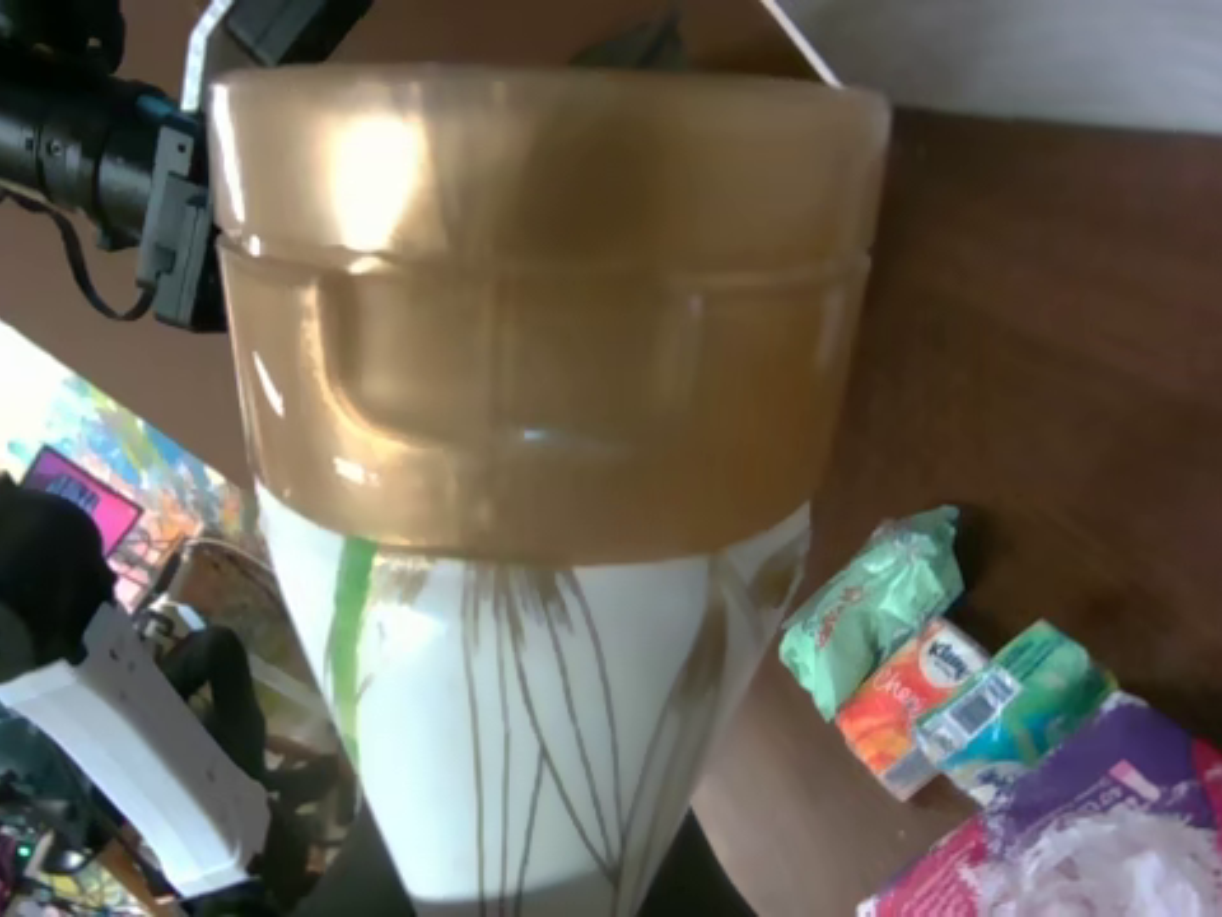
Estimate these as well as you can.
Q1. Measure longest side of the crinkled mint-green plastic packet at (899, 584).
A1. 11.2 centimeters

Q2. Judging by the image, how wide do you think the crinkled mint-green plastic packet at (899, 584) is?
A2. 4.6 centimeters

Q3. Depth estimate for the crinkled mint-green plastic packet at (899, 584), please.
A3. 41.8 centimeters

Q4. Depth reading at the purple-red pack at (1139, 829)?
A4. 25.9 centimeters

